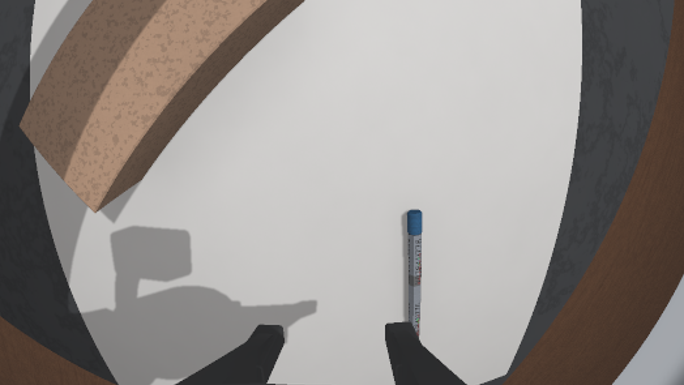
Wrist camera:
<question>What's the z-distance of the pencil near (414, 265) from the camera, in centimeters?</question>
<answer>approximately 19.0 centimeters</answer>
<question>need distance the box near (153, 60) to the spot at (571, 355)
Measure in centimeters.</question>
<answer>approximately 261.7 centimeters</answer>
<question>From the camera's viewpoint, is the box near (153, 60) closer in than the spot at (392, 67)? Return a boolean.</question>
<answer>true</answer>
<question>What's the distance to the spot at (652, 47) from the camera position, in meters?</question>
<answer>approximately 0.191 meters</answer>
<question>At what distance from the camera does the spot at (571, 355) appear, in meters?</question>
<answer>approximately 1.628 meters</answer>
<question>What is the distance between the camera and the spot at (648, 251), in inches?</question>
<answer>approximately 59.7 inches</answer>
